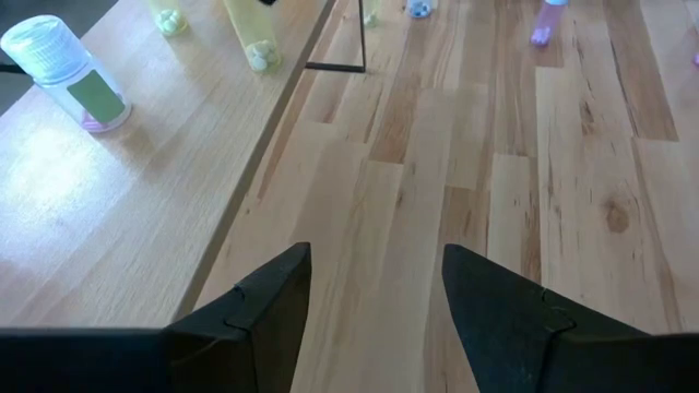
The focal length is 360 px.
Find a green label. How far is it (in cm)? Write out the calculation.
Location: (93, 93)
Edge pixels: (81, 80), (116, 117)
Size in the image = √((116 - 81)² + (117 - 80)²) = 51 px
Actual size ≈ 2.9 cm
Distance = focal length × actual size / size in the image = 360 × 2.9 / 51 = 20.5 cm
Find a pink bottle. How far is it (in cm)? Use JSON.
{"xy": [547, 32], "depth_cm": 43.5}
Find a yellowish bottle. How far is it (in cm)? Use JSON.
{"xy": [263, 43], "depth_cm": 24.7}
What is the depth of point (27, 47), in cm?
17.7
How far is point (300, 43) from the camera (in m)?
0.255
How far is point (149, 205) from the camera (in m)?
0.194
